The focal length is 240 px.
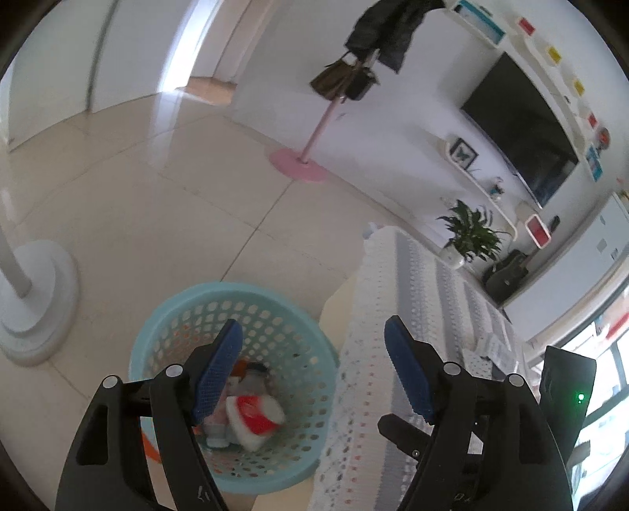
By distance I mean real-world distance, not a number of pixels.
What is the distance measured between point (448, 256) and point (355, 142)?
1.00 meters

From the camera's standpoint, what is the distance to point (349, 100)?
129.1 centimetres

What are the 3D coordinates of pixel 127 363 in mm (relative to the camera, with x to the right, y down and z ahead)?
(-439, 245, 399)

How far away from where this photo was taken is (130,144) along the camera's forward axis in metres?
0.84

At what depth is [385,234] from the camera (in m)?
0.50

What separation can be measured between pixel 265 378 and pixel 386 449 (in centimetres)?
27.7

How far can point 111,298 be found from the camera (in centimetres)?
46.2

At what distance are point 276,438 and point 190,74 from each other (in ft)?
10.28

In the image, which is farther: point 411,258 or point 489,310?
point 489,310

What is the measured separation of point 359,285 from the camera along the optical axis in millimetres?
397

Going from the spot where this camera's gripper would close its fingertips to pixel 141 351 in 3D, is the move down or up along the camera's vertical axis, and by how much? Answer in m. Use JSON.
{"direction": "down", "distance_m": 0.064}

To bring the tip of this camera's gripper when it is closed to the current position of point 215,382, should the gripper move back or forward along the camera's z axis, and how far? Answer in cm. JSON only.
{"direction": "back", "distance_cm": 5.4}

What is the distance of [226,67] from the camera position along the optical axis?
213.8 centimetres

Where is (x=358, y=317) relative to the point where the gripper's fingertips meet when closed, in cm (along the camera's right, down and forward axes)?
(6.3, 4.9, 20.6)

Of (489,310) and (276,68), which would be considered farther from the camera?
(276,68)

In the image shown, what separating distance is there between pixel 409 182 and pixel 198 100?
1.82 m

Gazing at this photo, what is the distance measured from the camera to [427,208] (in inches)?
64.31

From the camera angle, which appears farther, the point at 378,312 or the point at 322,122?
the point at 322,122

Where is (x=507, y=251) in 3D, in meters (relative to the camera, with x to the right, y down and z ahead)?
(1.703, -0.070, 1.642)

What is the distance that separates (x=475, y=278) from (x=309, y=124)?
1867mm

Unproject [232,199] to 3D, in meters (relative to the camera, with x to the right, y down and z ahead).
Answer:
(-0.344, -0.247, 0.946)

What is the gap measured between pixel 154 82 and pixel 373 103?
1.69 metres

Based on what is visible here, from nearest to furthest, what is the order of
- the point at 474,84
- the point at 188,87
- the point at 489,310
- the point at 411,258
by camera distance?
the point at 411,258 < the point at 489,310 < the point at 474,84 < the point at 188,87

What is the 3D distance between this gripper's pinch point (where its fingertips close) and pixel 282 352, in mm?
283

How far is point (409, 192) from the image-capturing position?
1595 mm

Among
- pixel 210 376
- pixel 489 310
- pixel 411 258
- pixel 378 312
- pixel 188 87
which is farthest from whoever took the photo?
pixel 188 87

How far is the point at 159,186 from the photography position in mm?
788
